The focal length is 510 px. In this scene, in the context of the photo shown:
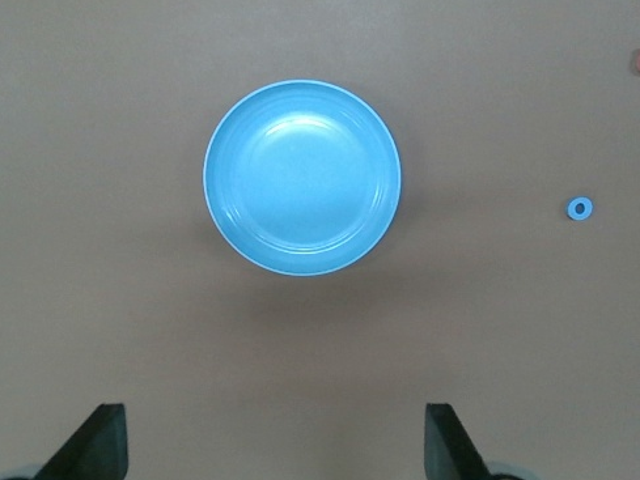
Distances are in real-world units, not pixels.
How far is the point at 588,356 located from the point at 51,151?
2.047 ft

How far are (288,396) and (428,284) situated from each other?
0.675 ft

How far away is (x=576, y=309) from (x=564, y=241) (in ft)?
0.260

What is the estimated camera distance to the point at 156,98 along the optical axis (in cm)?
50.6

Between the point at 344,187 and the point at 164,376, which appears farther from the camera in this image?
the point at 164,376

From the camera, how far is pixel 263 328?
56.8 centimetres

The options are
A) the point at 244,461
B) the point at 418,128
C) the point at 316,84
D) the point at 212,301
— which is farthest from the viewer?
the point at 244,461

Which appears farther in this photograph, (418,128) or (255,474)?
(255,474)

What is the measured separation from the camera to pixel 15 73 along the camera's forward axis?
50.0cm

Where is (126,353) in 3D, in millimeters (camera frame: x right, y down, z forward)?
(-221, 130, 576)

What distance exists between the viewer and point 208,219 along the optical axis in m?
0.537

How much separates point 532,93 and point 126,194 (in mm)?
429

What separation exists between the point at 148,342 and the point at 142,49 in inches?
12.45

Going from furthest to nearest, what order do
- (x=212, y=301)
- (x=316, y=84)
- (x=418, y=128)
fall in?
(x=212, y=301) > (x=418, y=128) > (x=316, y=84)

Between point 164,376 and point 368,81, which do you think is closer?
point 368,81

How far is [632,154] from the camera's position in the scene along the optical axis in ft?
1.704

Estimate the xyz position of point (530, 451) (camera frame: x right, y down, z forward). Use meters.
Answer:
(0.245, 0.247, 0.601)

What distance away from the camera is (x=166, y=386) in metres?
0.586

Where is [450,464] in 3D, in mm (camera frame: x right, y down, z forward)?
(31, 54, 124)

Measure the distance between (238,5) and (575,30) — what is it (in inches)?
12.94

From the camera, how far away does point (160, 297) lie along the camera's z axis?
0.559 m

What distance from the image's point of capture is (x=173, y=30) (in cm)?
48.9

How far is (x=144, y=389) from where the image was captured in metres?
0.587
